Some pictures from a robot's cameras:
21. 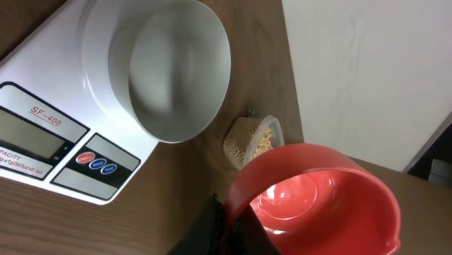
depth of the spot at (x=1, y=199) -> Around 0.183 meters.
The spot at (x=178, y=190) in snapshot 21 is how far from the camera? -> Around 0.373 meters.
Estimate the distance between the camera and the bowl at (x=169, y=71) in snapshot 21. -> Around 0.233 meters.
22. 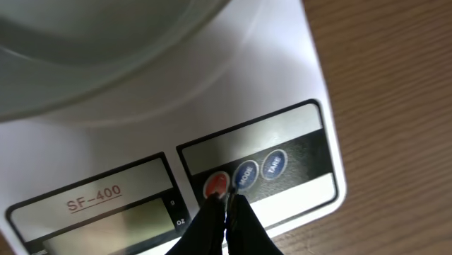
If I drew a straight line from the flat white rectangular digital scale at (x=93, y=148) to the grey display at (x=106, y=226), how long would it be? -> Around 0.036 meters.
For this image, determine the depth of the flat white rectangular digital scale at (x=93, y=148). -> Around 0.094 meters.
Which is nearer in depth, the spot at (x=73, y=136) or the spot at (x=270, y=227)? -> The spot at (x=73, y=136).
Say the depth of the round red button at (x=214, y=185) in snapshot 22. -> Around 0.106 meters.
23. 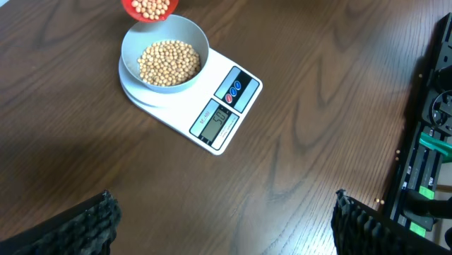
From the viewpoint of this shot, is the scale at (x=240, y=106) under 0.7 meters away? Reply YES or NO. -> YES.
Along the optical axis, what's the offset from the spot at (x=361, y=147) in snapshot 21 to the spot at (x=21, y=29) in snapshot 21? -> Around -0.616 meters.
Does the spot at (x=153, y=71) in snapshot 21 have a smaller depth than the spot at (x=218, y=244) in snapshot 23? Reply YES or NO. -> YES.
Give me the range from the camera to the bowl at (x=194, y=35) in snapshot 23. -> Around 0.348 meters.
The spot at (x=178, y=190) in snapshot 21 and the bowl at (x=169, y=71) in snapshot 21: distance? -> Around 0.214 meters.
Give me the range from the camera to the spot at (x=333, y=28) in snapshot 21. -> Around 0.461 meters.
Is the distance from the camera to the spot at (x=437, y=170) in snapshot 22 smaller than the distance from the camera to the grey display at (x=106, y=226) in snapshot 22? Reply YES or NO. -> NO.
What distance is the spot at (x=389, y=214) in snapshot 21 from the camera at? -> Around 0.094 meters.
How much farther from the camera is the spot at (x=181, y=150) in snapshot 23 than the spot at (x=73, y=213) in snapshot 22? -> 0.265 meters.
